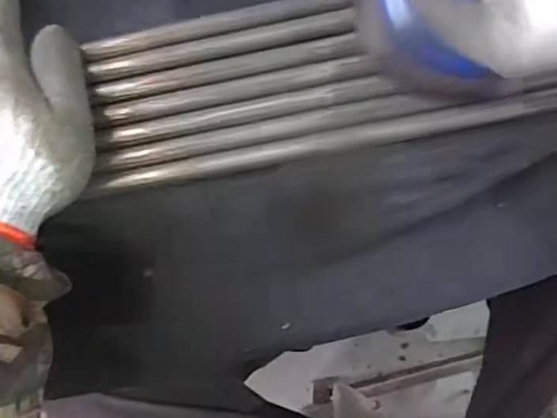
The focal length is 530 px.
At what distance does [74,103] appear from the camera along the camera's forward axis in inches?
11.68

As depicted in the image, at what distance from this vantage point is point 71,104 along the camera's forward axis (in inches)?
11.58

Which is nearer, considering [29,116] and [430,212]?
[29,116]

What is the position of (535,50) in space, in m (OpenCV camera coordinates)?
(0.105, -0.065, 0.217)

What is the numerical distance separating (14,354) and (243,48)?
0.694 feet

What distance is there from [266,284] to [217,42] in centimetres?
15.1

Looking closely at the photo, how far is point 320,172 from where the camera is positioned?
0.323m

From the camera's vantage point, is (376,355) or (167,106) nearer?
(167,106)

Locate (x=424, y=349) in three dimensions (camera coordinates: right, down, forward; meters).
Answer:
(0.266, 0.255, 0.969)

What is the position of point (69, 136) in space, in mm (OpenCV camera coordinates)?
(-115, -40, 291)

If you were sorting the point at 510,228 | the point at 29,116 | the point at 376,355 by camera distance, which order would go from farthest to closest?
the point at 376,355
the point at 510,228
the point at 29,116

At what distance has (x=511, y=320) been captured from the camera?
44.1cm

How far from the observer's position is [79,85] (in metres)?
0.307

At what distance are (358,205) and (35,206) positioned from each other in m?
0.182

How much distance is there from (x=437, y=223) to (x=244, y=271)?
119 mm

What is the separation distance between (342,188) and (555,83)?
13.8cm

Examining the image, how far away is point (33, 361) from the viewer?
25.3 cm

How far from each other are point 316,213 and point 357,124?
0.194 feet

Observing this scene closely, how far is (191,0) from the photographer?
1.127ft

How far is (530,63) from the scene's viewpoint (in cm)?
22.2

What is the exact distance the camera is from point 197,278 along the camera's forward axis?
32.3cm

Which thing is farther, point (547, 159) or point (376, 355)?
point (376, 355)

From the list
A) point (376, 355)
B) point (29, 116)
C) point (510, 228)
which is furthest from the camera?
point (376, 355)
